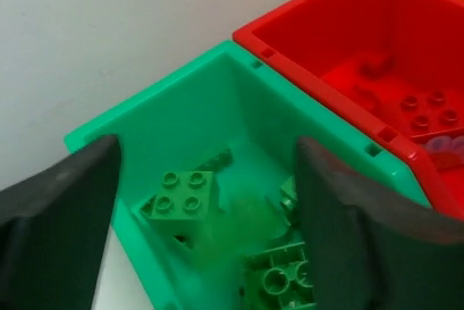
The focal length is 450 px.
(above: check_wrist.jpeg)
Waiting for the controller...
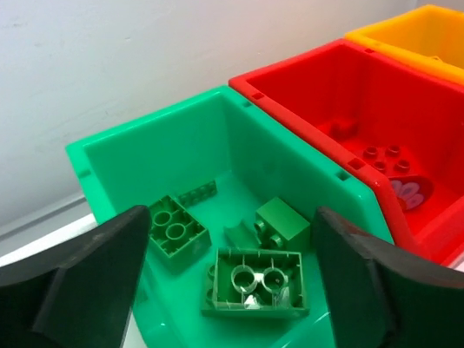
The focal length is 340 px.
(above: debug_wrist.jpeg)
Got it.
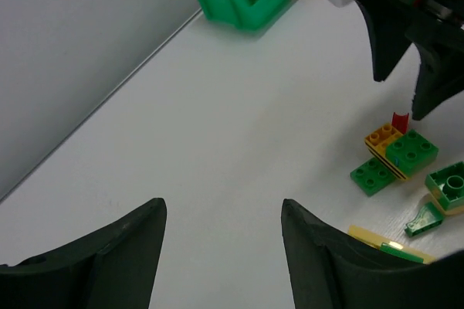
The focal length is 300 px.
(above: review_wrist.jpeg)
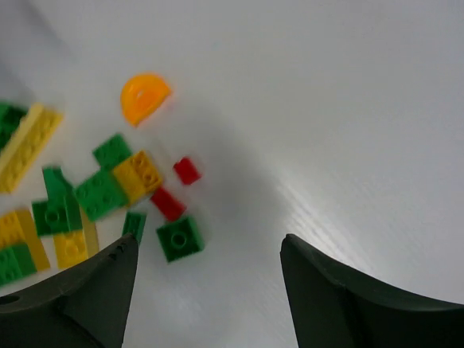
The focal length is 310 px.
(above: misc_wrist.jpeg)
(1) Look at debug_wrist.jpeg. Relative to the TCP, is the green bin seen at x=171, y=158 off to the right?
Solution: no
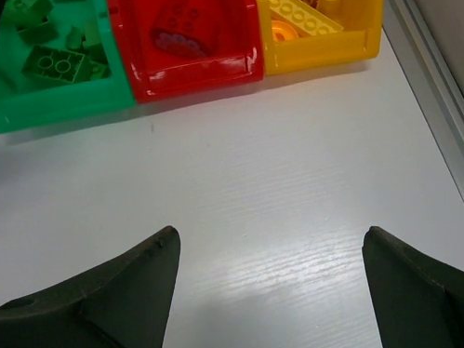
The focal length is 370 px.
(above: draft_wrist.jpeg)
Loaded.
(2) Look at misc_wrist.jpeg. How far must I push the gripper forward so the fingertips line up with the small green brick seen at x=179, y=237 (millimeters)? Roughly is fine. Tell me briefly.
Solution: About 68 millimetres.
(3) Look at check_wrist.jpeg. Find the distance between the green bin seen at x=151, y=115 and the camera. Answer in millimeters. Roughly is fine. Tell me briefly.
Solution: Depth: 266 millimetres.
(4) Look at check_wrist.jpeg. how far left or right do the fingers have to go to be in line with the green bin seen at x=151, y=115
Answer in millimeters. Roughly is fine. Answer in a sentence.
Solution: It's 36 millimetres to the left.
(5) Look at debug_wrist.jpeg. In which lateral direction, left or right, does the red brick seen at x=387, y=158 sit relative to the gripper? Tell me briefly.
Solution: right
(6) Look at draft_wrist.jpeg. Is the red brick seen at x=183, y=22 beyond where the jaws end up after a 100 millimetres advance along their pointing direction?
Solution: yes
